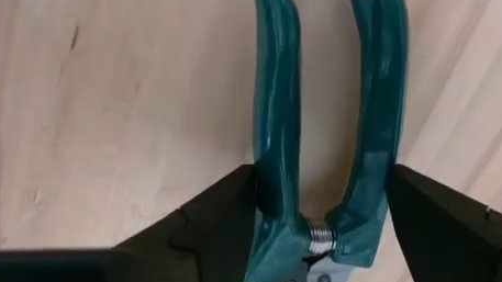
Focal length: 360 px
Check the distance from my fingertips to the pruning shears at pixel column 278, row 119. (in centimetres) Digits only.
3.0
